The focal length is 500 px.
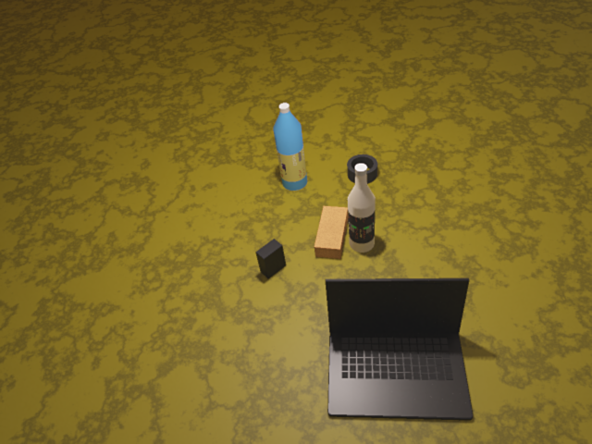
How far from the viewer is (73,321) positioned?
4.682 feet

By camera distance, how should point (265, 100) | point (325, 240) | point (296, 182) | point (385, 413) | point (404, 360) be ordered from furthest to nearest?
point (265, 100)
point (296, 182)
point (325, 240)
point (404, 360)
point (385, 413)

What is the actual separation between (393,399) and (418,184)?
0.76m

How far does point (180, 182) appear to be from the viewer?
179.9 cm

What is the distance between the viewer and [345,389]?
119.2cm

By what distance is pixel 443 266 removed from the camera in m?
1.42

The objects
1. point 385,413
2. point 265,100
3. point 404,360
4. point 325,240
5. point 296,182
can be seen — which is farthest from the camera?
point 265,100

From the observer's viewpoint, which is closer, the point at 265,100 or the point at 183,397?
the point at 183,397

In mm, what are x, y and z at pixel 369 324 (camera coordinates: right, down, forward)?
(187, 259, 1265)

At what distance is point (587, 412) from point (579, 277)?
38.5 cm

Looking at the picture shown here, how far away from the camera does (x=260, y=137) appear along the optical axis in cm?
193.6

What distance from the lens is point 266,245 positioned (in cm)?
142.3

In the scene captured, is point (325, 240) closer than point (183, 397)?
No

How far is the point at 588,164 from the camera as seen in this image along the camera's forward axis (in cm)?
164.7

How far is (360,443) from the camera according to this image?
3.660 ft

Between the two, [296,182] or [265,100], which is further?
[265,100]

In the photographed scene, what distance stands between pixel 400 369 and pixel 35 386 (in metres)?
0.94

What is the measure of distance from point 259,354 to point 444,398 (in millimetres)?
464

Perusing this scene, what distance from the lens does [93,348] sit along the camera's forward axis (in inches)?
53.49

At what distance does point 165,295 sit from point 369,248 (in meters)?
0.62

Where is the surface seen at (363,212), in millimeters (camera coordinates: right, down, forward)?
(186, -27, 1366)

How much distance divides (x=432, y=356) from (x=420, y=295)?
6.67 inches

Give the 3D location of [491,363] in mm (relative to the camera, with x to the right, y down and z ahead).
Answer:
(476, 343, 1212)
